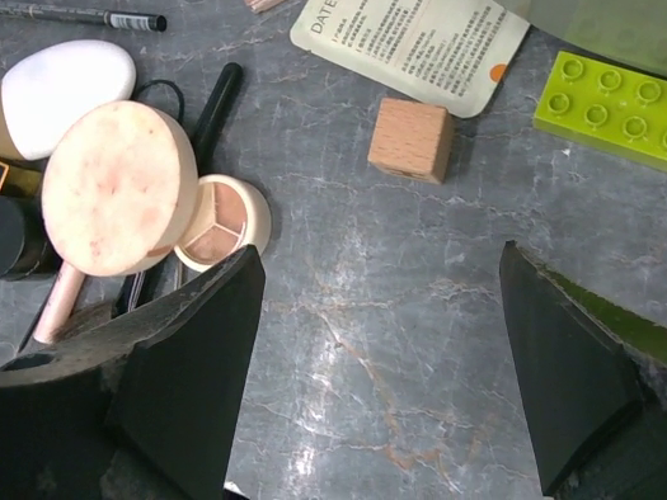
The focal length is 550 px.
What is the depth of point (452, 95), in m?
0.260
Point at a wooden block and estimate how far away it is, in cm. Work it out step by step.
Position in the image: (413, 131)
Opposite edges: (404, 177), (419, 103)
Size in pixels = √((419 - 404)² + (177 - 103)²) = 76 px
Real size ≈ 3.2 cm
Distance from the camera = focal length × real size / size in pixels = 550 × 3.2 / 76 = 23.2 cm
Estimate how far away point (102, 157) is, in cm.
27.9
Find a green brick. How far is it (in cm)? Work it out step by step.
Position in the image: (615, 109)
Opposite edges: (607, 152), (635, 71)
Size in pixels = √((635 - 607)² + (152 - 71)²) = 86 px
Real size ≈ 3.5 cm
Distance from the camera = focal length × real size / size in pixels = 550 × 3.5 / 86 = 22.4 cm
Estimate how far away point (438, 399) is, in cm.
24.7
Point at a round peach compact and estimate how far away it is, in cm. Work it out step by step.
Position in the image: (233, 221)
Opposite edges: (193, 216), (267, 243)
Size in pixels = √((267 - 193)² + (243 - 216)²) = 79 px
Real size ≈ 3.9 cm
Distance from the camera = focal length × real size / size in pixels = 550 × 3.9 / 79 = 27.2 cm
